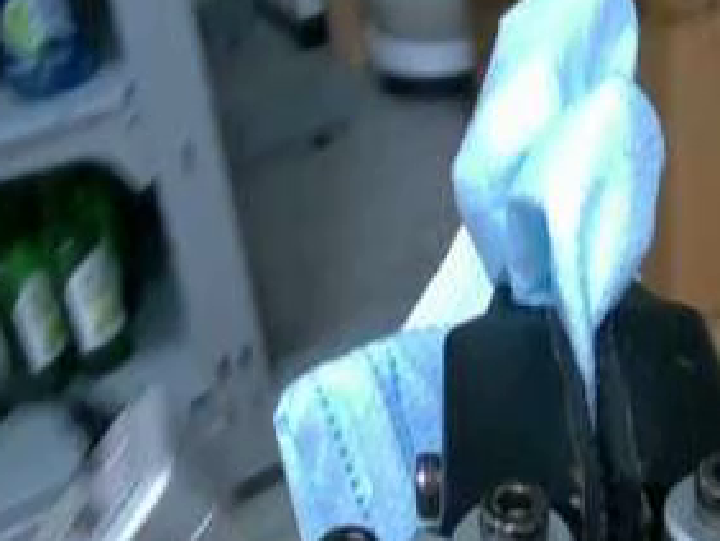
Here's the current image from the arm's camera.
[request] From where the camera stands, is the point at 277,146 or the point at 85,310 closer?
[reply] The point at 85,310.
[request] From where the camera stands, is the point at 90,21 or the point at 292,256 closer?
[reply] The point at 90,21.
[request] From where the camera stands, is the point at 136,284 or the point at 284,315 closer?
[reply] The point at 136,284.
